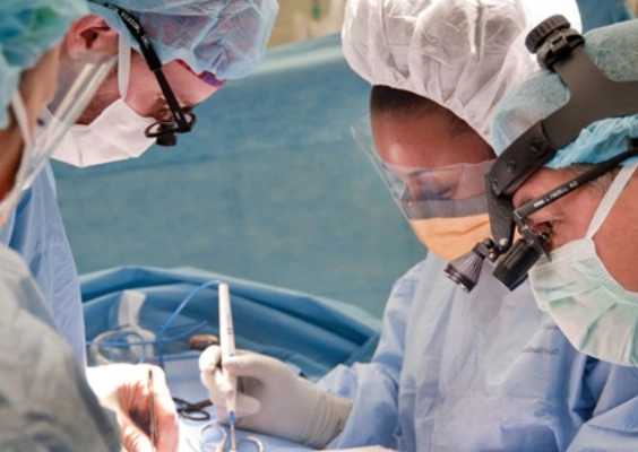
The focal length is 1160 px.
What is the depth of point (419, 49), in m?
1.252
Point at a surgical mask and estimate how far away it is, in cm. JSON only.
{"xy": [108, 129], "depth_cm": 129.4}
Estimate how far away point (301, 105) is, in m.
1.876
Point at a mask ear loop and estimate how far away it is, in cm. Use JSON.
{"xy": [610, 199], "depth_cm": 105.4}
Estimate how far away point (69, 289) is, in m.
1.365
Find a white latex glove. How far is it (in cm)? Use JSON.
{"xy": [273, 398], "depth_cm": 146.1}
